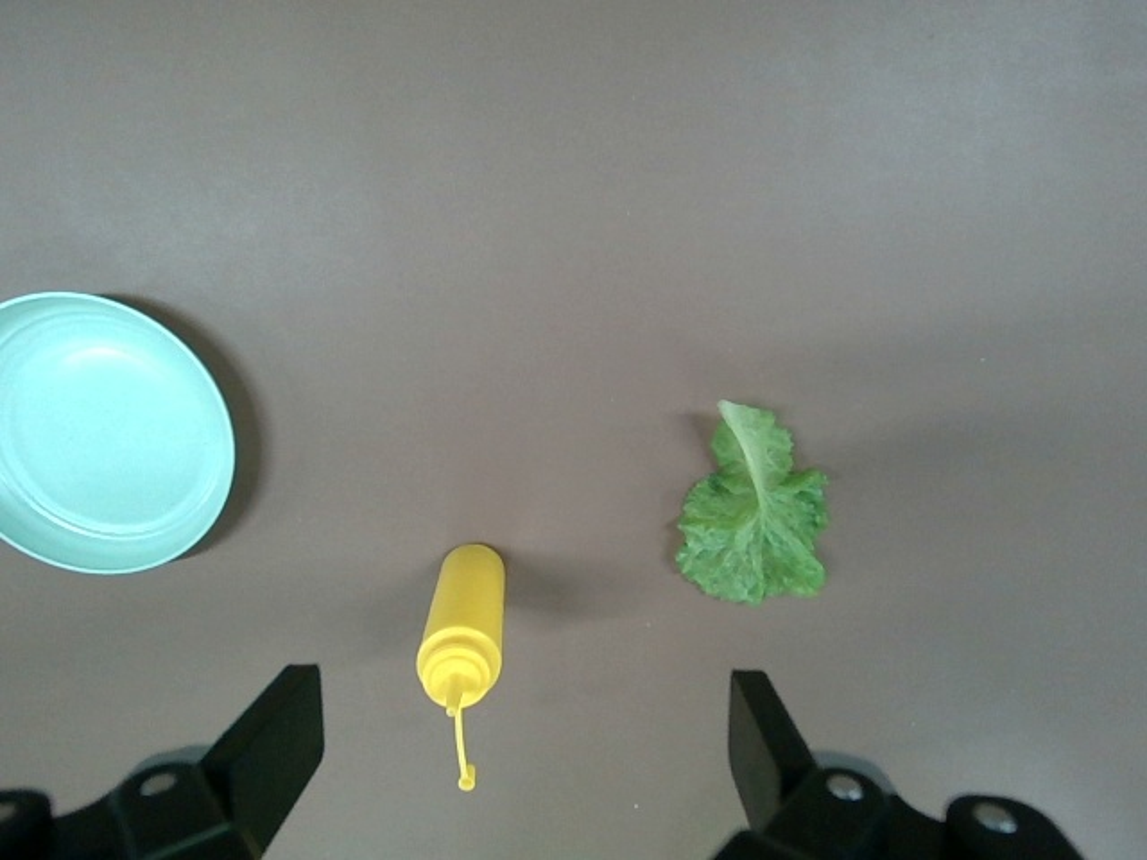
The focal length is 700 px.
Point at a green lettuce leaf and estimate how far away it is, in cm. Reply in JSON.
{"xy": [753, 529], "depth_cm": 50.1}
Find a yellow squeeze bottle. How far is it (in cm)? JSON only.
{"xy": [463, 619], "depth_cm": 40.4}
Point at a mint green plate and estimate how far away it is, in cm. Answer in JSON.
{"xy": [90, 430], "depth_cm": 48.6}
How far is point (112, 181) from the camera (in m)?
0.453
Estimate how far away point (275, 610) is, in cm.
53.1
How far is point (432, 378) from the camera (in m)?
0.489
